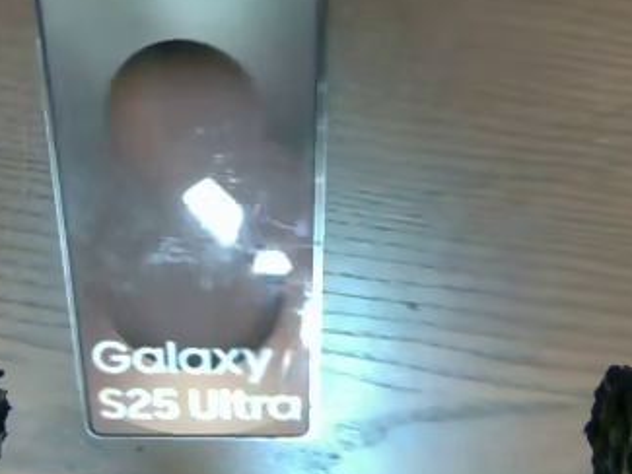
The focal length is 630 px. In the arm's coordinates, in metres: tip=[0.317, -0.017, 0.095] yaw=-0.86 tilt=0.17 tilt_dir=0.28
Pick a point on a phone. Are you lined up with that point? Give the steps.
Phone: at (191, 181)
Going straight down, the gripper lands at: (277, 199)
Gap right in the picture ≈ -0.025 m
Gap up in the picture ≈ 0.005 m
Picture right, in the arm's axes = (cos(yaw), sin(yaw)) = (cos(-0.86), sin(-0.86)) = (0.652, -0.758)
Picture up, in the arm's axes = (-sin(yaw), cos(yaw)) = (0.758, 0.652)
Move = gap right × picture right + gap up × picture up = -0.025 × (0.652, -0.758) + 0.005 × (0.758, 0.652) = (-0.013, 0.022) m
Target = tip + move = (0.317, -0.017) + (-0.013, 0.022) = (0.304, 0.005) m
Length of the move = √((-0.013)² + 0.022²) = 0.026 m
Lined up (within 0.02 m)? 0.026 ≥ 0.02, so no
